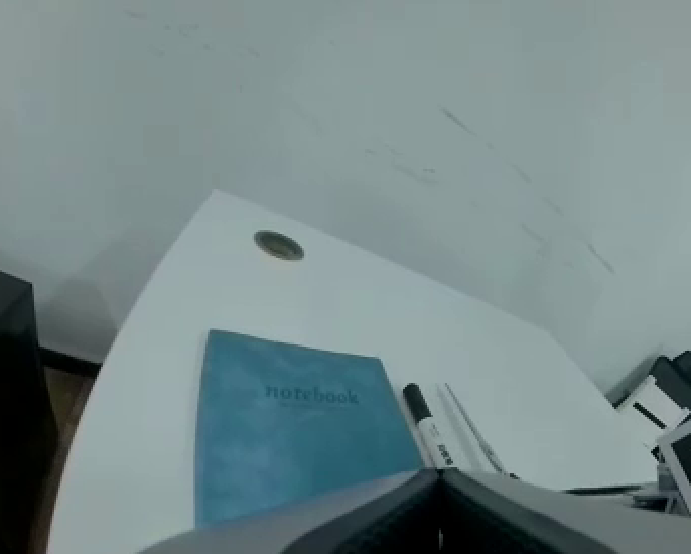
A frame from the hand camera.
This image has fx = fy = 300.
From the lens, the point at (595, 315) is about 1054 millimetres away.
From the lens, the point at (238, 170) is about 644 millimetres away.
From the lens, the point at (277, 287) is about 329 millimetres away.
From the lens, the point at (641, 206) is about 788 millimetres away.
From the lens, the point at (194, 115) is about 581 millimetres away.
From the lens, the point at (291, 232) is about 462 millimetres away.
